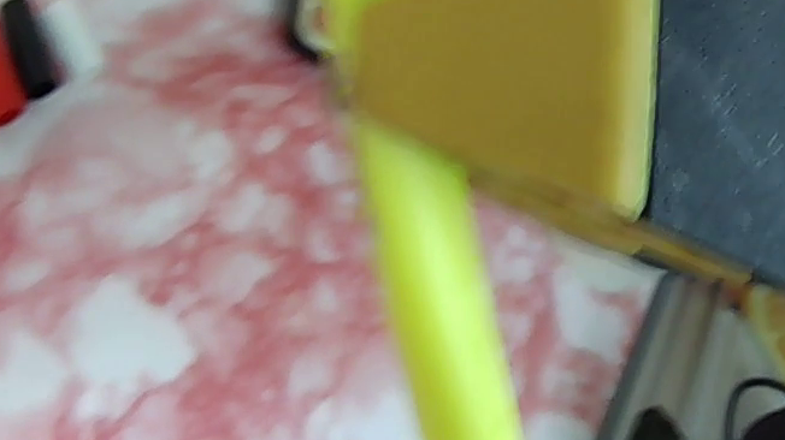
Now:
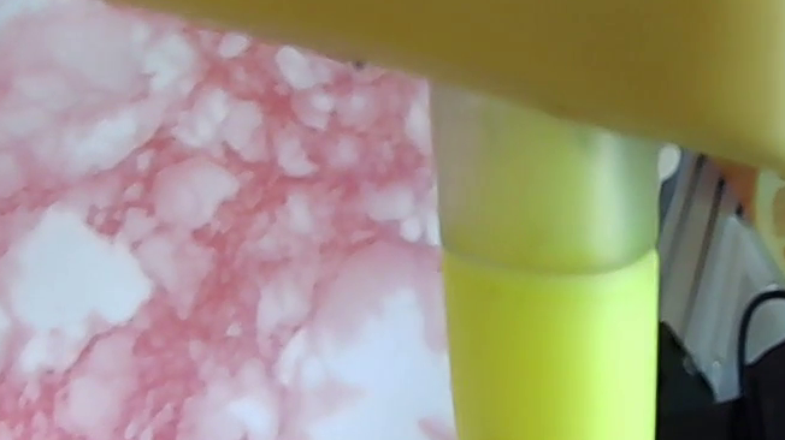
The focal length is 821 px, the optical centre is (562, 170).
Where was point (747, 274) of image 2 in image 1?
[741, 366]
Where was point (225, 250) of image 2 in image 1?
[261, 324]
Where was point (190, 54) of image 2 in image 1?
[230, 149]
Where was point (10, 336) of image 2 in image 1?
[69, 385]
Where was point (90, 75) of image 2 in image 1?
[142, 162]
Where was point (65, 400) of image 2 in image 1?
out of view
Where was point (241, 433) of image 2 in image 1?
out of view
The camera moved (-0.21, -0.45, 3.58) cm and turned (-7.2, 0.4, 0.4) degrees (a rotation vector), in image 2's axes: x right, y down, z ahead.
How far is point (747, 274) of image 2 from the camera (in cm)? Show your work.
Match in image 1: (741, 366)
Lens distortion: too large to triangulate
Estimated depth ~ 62.7 cm
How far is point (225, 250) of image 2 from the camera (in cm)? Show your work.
Match in image 1: (261, 324)
Lens distortion: too large to triangulate
Estimated depth ~ 25.8 cm
